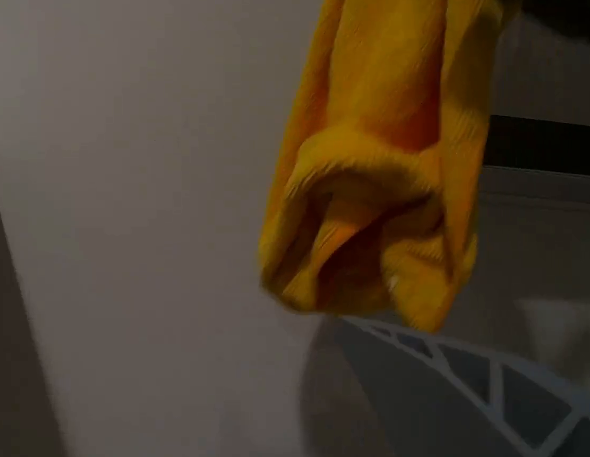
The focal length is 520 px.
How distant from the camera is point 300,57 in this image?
37.9 cm

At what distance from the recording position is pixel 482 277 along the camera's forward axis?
456 millimetres

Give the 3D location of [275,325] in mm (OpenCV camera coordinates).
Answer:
(-13, 84, 454)

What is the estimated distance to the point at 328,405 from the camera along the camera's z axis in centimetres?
48.3

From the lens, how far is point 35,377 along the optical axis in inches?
18.08

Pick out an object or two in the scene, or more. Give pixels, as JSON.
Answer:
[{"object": "mustard-yellow cloth", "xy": [383, 97]}]

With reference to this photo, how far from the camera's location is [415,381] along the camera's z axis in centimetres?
9.3

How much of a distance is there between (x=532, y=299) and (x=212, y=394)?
28.7 centimetres

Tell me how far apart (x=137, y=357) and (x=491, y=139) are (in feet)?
1.099

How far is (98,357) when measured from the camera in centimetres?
45.5

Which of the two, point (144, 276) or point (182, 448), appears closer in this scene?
point (144, 276)

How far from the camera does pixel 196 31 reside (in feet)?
1.201

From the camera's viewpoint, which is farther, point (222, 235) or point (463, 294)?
point (463, 294)

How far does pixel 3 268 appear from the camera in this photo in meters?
0.421

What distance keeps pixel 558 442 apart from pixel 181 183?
35.9 cm

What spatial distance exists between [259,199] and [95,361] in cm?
21.8

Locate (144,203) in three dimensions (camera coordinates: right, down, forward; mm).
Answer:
(-117, -19, 408)

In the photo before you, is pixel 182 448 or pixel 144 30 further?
pixel 182 448
